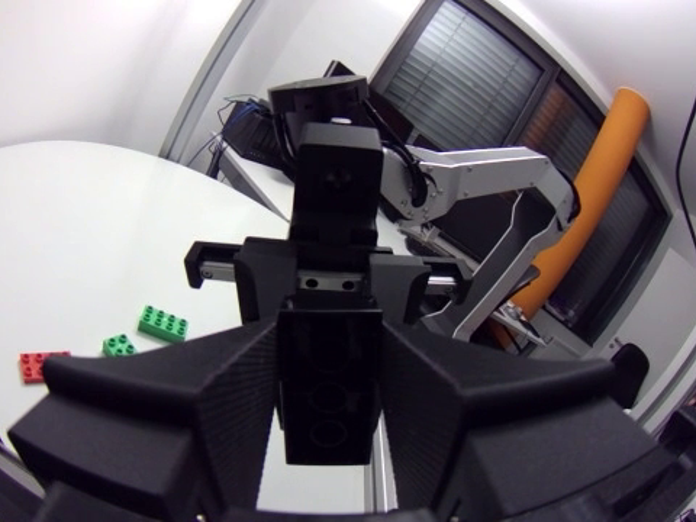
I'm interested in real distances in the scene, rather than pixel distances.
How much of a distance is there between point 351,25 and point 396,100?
2.135 ft

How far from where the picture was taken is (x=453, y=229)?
6.207 ft

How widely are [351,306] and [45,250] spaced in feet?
1.57

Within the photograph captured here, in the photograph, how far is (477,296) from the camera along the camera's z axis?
1.403ft

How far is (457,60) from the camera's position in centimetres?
204.3

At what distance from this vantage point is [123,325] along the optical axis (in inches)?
13.35

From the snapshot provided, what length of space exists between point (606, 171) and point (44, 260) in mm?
2720

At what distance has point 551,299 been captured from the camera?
2715 mm

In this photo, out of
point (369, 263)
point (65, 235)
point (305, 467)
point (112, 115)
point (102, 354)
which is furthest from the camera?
point (112, 115)

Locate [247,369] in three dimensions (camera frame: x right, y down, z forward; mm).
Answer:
(-22, 24, 68)

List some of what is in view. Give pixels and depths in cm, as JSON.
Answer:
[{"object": "black duplo brick", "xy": [331, 384], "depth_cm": 10.3}]

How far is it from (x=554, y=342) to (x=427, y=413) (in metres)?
3.41

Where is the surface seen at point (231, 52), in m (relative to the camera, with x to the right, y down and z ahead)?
(-0.322, -0.581, 0.749)

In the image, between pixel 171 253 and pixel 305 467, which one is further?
pixel 171 253

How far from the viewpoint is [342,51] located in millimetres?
1798

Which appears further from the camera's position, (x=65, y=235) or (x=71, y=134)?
(x=71, y=134)

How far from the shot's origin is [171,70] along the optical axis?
0.88 metres

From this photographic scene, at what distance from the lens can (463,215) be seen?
1.86 metres
